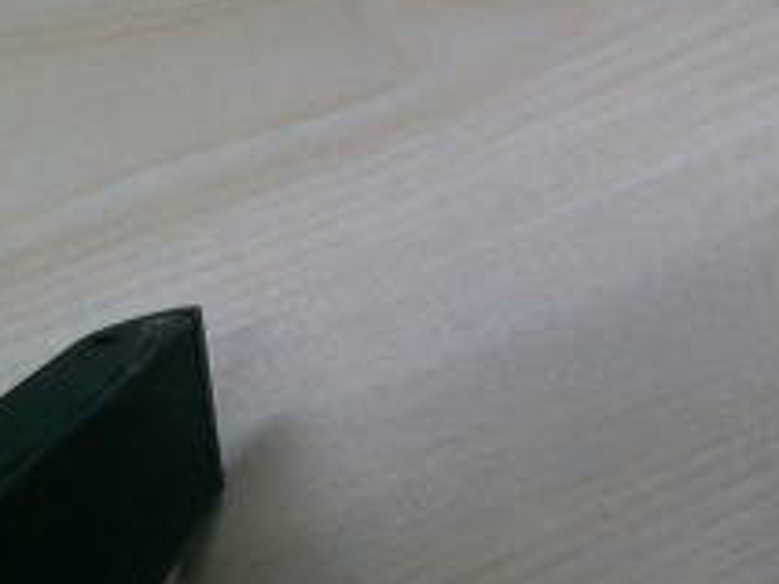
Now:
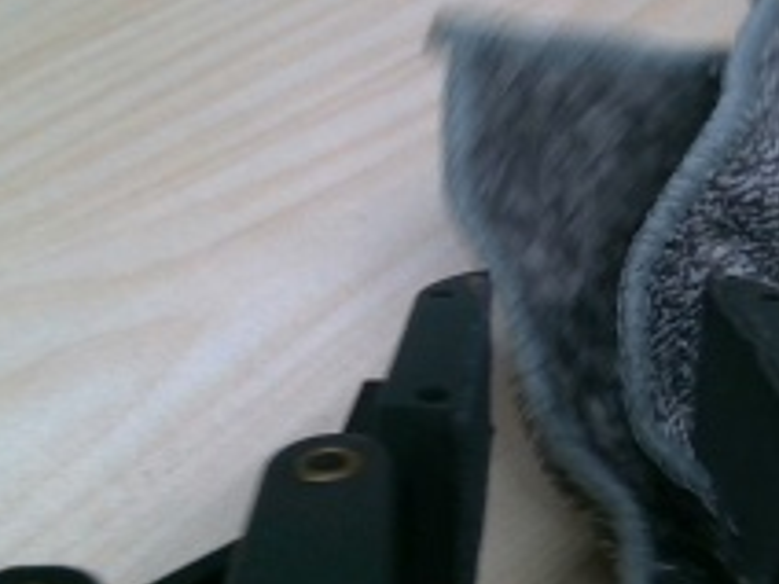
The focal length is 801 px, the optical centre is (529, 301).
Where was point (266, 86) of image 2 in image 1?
out of view
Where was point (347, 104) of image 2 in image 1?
out of view
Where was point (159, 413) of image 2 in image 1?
out of view
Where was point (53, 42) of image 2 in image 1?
out of view
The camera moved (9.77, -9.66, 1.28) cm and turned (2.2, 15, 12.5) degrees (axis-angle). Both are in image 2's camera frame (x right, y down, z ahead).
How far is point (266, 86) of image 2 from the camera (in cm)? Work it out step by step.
Same point in image 1: out of view, so can't triangulate
Depth by eye: about 19.0 cm
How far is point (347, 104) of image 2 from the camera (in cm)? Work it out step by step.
Same point in image 1: out of view, so can't triangulate
Depth by eye: about 19.0 cm
